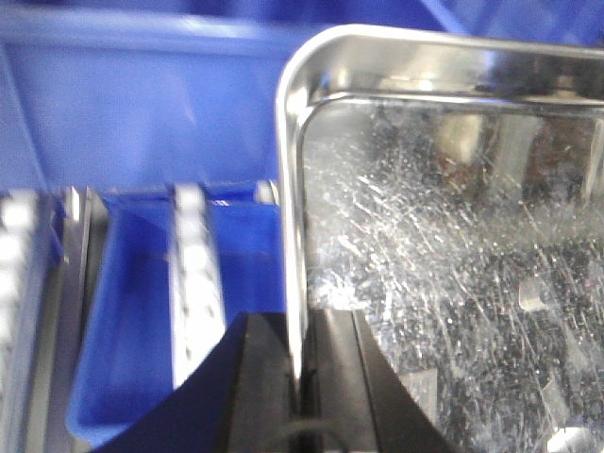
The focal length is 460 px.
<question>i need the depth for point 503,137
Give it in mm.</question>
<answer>approx. 209 mm</answer>
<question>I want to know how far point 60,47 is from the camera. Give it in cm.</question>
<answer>approx. 33.0 cm</answer>
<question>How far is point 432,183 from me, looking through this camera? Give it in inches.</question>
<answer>approx. 7.5 in</answer>
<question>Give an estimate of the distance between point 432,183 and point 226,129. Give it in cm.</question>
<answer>approx. 27.1 cm</answer>
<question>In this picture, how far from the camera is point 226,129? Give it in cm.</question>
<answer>approx. 42.8 cm</answer>
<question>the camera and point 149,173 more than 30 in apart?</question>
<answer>no</answer>
